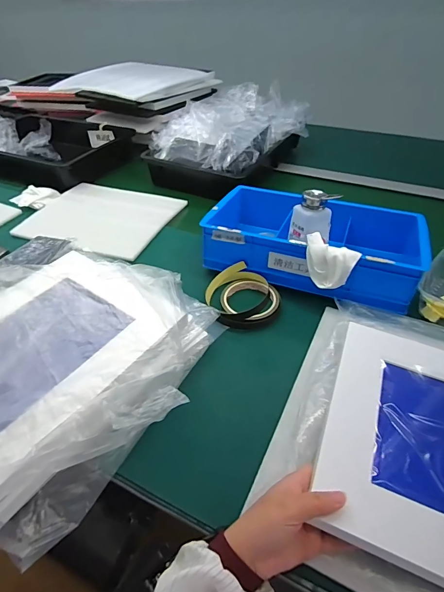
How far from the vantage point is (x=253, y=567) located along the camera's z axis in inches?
11.74

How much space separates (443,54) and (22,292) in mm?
1447

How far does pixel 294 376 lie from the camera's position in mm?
470

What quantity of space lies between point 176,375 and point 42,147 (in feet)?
3.228

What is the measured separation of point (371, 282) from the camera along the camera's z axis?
543 millimetres

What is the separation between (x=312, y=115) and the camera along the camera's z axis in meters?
2.169

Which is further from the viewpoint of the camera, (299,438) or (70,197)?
(70,197)

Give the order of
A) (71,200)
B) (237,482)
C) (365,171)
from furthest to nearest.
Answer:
1. (365,171)
2. (71,200)
3. (237,482)

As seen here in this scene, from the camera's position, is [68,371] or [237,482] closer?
[237,482]

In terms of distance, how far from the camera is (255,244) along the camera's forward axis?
0.572m

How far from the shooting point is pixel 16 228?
767 mm

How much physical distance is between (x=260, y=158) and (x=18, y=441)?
2.573 ft

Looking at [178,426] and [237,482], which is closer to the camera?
[237,482]

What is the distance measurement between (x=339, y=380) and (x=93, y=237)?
1.809 ft

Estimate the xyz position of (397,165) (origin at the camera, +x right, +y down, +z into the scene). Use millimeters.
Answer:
(713, -529, 1450)

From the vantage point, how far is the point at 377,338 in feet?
1.525

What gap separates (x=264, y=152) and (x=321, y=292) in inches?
19.36

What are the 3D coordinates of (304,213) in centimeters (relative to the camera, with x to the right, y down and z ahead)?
(13.5, -13.5, 58.2)

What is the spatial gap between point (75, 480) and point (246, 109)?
41.49 inches

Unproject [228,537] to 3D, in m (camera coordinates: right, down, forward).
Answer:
(0.005, 0.206, 0.304)

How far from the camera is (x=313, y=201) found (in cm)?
57.3

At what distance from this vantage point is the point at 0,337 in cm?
45.5

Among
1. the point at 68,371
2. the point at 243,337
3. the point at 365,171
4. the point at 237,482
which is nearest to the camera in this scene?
the point at 237,482
